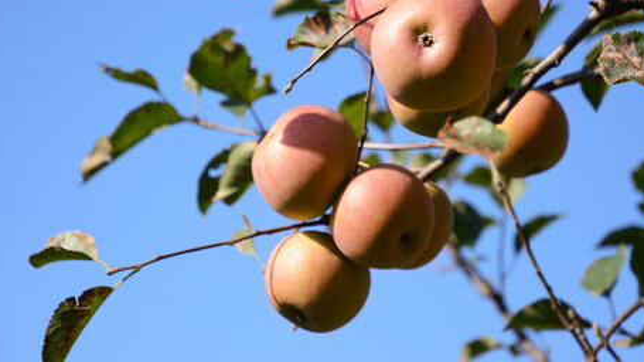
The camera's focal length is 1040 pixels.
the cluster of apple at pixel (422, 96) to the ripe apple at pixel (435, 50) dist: 26 millimetres.
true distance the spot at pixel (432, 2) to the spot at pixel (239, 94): 306 millimetres.
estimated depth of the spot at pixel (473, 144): 470 millimetres.
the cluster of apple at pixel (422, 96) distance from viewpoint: 534 millimetres.
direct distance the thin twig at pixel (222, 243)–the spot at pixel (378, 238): 89 millimetres.
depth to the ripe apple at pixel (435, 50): 524 millimetres.
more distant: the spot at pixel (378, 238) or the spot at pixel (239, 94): The spot at pixel (239, 94).
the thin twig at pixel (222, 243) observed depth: 578 millimetres.
